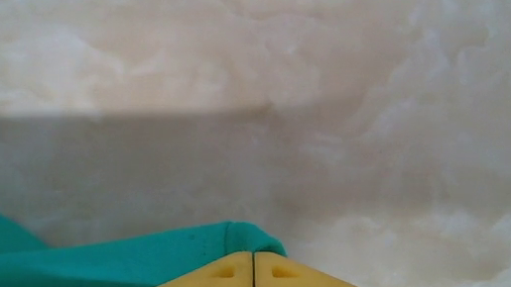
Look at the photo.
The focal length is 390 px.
> Give the along-axis distance from the fingertip plane to the t-shirt located at (x=53, y=280). Give it in mm. Digits only.
45
> Shift needed to aim at the t-shirt located at (x=53, y=280), excluding any forward motion? Give it in mm. Digits only. Positive means right and up.
[-80, -51]
